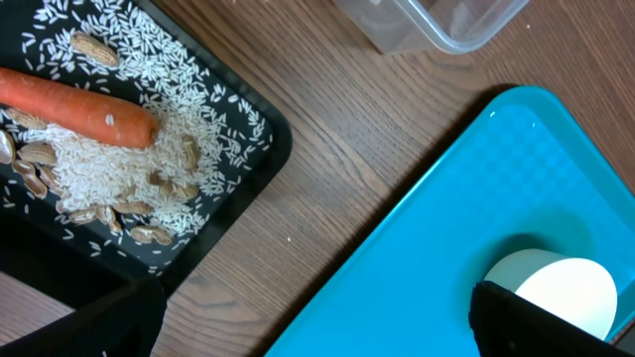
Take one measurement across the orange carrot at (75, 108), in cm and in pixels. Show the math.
Physical size ≈ 2.6 cm
Edge pixels: (70, 129), (81, 90)
Size in pixels = √((81 − 70)² + (129 − 90)²) = 41 px
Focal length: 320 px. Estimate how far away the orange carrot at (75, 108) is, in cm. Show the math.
Depth = focal length × physical size ÷ size in pixels = 320 × 2.6 ÷ 41 = 20.3 cm
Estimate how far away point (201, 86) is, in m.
0.229
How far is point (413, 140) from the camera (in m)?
0.271
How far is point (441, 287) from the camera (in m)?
0.308
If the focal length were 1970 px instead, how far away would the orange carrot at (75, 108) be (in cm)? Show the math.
Depth = focal length × physical size ÷ size in pixels = 1970 × 2.6 ÷ 41 = 124.9 cm
